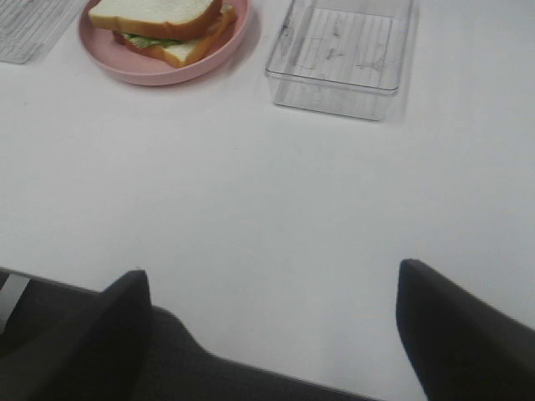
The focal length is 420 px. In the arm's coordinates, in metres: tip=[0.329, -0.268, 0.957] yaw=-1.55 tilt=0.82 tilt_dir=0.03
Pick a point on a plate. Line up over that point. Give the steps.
Plate: pixel (130, 67)
Spot straight below the gripper: (264, 355)
Gap right in the picture ~ -0.154 m
Gap up in the picture ~ 0.313 m
Picture right, in the arm's axes = (cos(yaw), sin(yaw)) = (cos(-1.55), sin(-1.55)) = (0.021, -1.000)
Picture up, in the arm's axes = (-sin(yaw), cos(yaw)) = (1.000, 0.021)
Move = gap right * picture right + gap up * picture up = -0.154 * (0.021, -1.000) + 0.313 * (1.000, 0.021) = (0.310, 0.161) m
Goal = tip + move = (0.329, -0.268) + (0.310, 0.161) = (0.639, -0.107) m
Distance to move = sqrt(0.310**2 + 0.161**2) = 0.349 m
Already lined up (within 0.02 m)? 0.349 >= 0.02, so no
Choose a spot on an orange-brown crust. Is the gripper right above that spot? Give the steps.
Orange-brown crust: pixel (192, 29)
Spot straight below the gripper: (264, 355)
Gap right in the picture ~ -0.078 m
Gap up in the picture ~ 0.338 m
Picture right, in the arm's axes = (cos(yaw), sin(yaw)) = (cos(-1.55), sin(-1.55)) = (0.021, -1.000)
Picture up, in the arm's axes = (-sin(yaw), cos(yaw)) = (1.000, 0.021)
Move = gap right * picture right + gap up * picture up = -0.078 * (0.021, -1.000) + 0.338 * (1.000, 0.021) = (0.336, 0.085) m
Goal = tip + move = (0.329, -0.268) + (0.336, 0.085) = (0.665, -0.183) m
Distance to move = sqrt(0.336**2 + 0.085**2) = 0.347 m
Lined up (within 0.02 m)? 0.347 >= 0.02, so no
